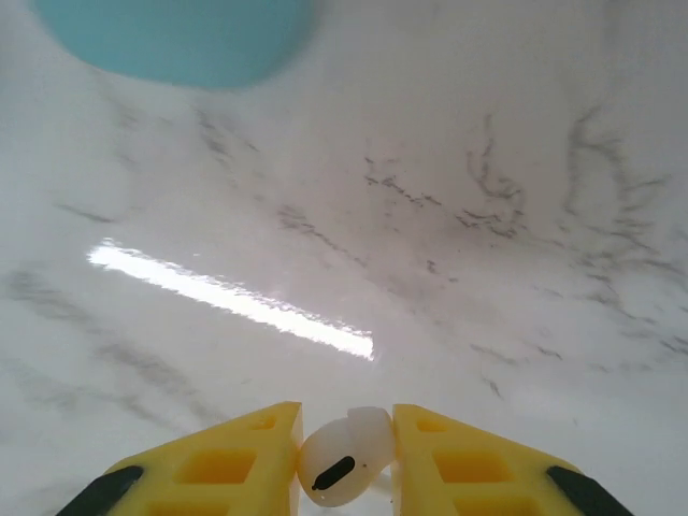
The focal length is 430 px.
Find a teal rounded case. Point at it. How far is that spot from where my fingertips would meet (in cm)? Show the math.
Where the fingertips would meet: pixel (345, 422), depth ≈ 9.3 cm
Teal rounded case: pixel (201, 43), depth ≈ 10.7 cm
Ahead = object depth - fingertip depth = 10.7 - 9.3 = 1.4 cm
Right of the fingertips ≈ -3.7 cm
Down from the fingertips ≈ -9.1 cm
Distance = sqrt(ahead^2 + right^2 + down^2) = sqrt(1.4^2 + (-3.7)^2 + (-9.1)^2) = 9.9 cm
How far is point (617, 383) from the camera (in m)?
0.138
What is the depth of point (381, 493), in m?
0.166
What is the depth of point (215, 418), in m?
0.158
